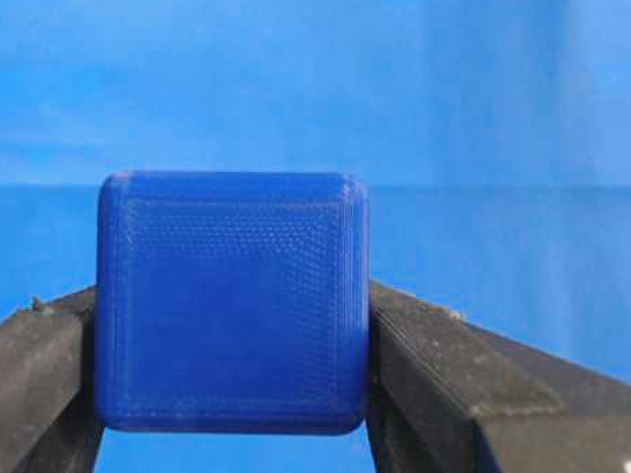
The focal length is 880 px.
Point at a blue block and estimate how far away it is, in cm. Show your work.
Pixel: (230, 328)
Edge pixels: (98, 300), (367, 304)
Size in pixels = √((367 − 98)² + (304 − 300)²) = 269 px
Physical size ≈ 4.2 cm
Depth = focal length × physical size / size in pixels = 880 × 4.2 / 269 = 13.7 cm
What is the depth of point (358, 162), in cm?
40.1
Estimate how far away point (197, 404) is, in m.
0.13
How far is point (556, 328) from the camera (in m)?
0.39
